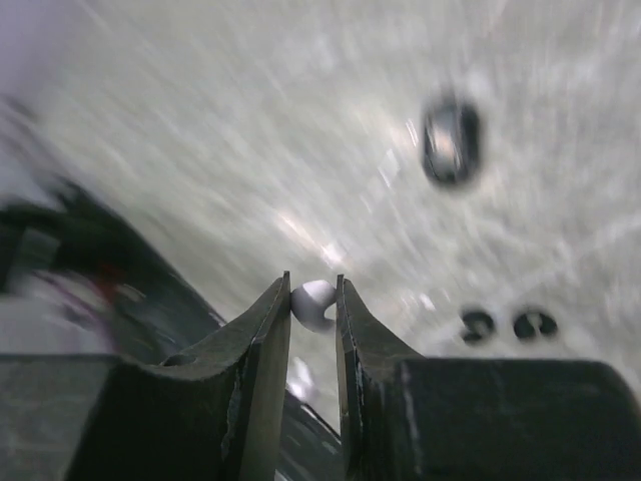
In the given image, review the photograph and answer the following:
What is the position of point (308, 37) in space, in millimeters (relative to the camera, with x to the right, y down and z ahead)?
(-18, -188, 366)

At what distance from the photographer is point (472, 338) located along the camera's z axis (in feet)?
0.925

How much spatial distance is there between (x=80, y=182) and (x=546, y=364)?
583 mm

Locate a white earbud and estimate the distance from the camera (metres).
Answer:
(312, 304), 0.144 metres

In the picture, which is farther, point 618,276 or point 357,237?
point 357,237

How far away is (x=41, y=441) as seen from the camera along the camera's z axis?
3.0 centimetres

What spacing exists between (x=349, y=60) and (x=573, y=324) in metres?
0.272

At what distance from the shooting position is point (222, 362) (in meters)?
0.074

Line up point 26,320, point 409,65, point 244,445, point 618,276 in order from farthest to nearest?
point 26,320 > point 409,65 > point 618,276 > point 244,445

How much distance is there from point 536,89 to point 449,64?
68 millimetres

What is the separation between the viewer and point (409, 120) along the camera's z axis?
12.53 inches

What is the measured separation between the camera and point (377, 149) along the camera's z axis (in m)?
0.328

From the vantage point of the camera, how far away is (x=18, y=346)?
1.751ft

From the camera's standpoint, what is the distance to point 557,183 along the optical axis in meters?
0.269

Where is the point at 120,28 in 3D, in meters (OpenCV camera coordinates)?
(-0.261, -0.264, 0.490)

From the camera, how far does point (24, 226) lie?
13.60 inches

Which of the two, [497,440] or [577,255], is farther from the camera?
[577,255]

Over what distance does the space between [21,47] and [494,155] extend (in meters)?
0.628
